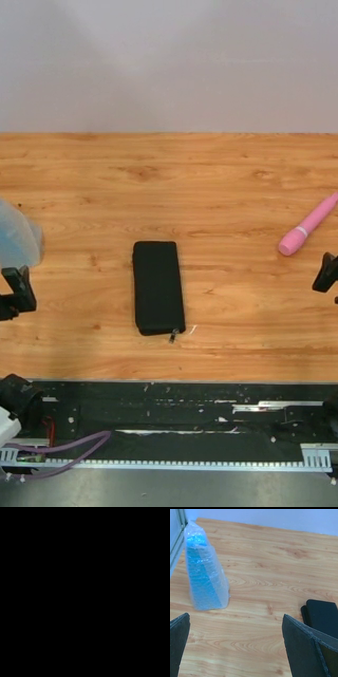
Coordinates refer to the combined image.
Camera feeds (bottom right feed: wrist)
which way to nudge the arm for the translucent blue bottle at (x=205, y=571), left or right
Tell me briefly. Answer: Relative to the gripper, the translucent blue bottle at (x=205, y=571) is on the left.
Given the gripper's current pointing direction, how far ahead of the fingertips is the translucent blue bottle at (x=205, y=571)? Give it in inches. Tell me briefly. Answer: The axial distance from the jaws to the translucent blue bottle at (x=205, y=571) is 7.3in.
